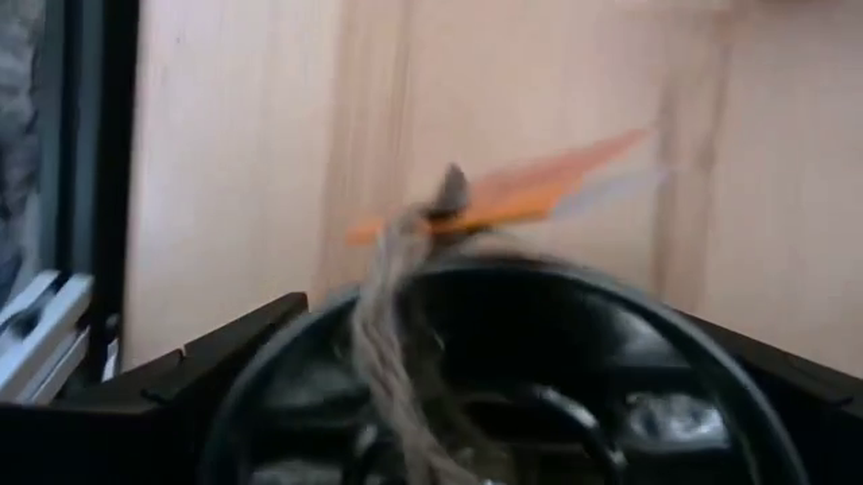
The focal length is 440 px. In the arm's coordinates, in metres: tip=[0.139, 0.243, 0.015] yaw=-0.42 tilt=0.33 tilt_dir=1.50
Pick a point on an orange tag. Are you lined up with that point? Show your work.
Orange tag: at (541, 196)
Where the gripper would land: (473, 294)
Gap right in the image ≈ 0.020 m
Gap up in the image ≈ 0.031 m
Image right, in the arm's axes = (cos(yaw), sin(yaw)) = (cos(-0.42), sin(-0.42)) = (0.913, -0.408)
Image up, in the arm's axes = (-sin(yaw), cos(yaw)) = (0.408, 0.913)
Move = gap right × image right + gap up × image up = 0.020 × (0.913, -0.408) + 0.031 × (0.408, 0.913) = (0.031, 0.020) m
New position = tip + move = (0.139, 0.243) + (0.031, 0.020) = (0.170, 0.263) m
Length of the move = √(0.031² + 0.020²) = 0.037 m
Lined up (within 0.02 m)? 0.037 ≥ 0.02, so no
